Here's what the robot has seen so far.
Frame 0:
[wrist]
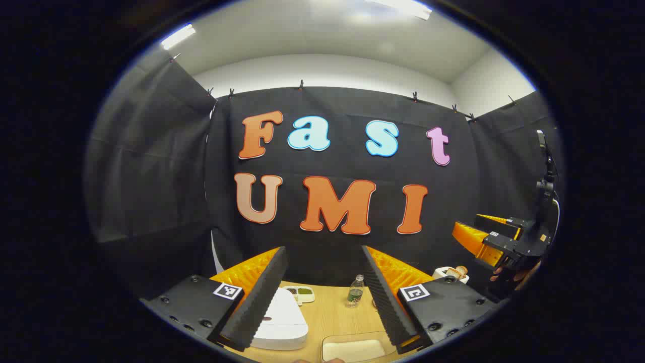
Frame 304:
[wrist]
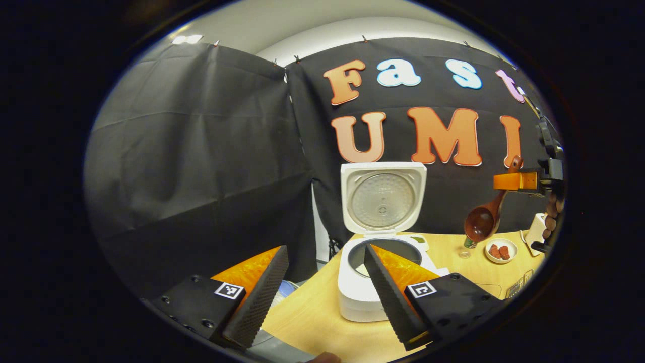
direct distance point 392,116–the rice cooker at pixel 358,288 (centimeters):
79.2
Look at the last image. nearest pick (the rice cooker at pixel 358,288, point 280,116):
rice cooker at pixel 358,288
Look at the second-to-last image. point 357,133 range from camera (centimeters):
77.8
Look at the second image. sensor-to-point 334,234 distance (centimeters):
121.1
